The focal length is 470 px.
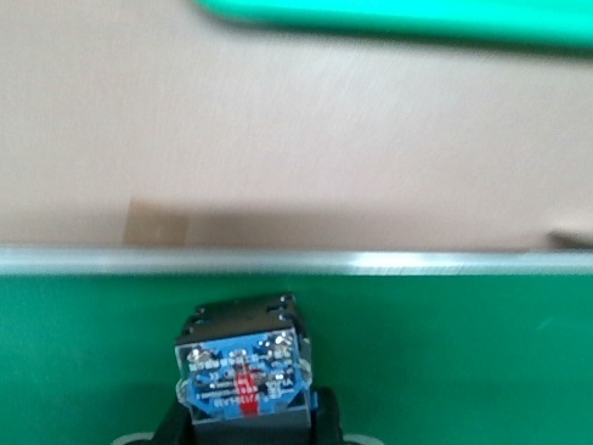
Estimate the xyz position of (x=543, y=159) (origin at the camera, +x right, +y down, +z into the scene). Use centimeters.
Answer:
(11.5, -2.9, 22.1)

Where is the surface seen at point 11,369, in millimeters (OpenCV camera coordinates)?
(-104, 53, 166)

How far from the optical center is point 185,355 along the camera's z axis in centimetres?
13.0

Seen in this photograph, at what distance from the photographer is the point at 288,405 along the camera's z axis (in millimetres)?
131

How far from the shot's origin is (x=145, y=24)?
209mm

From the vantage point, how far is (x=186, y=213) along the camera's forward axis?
0.221 meters

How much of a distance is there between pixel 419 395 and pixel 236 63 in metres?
0.165

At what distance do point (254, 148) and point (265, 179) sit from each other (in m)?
0.015

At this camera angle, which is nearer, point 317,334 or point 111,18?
point 317,334

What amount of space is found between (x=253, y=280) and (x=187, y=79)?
0.098 metres

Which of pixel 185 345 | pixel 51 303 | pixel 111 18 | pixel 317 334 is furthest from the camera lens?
pixel 111 18

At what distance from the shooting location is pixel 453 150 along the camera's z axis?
21.9 centimetres

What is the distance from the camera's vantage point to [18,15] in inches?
8.18

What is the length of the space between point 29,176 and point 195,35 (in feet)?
0.330

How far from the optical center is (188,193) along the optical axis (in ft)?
0.722

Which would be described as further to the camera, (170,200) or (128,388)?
(170,200)

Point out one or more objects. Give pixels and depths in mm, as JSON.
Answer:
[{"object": "yellow-capped black-and-blue push button", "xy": [244, 382], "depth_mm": 130}]

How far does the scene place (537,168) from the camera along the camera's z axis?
0.221m
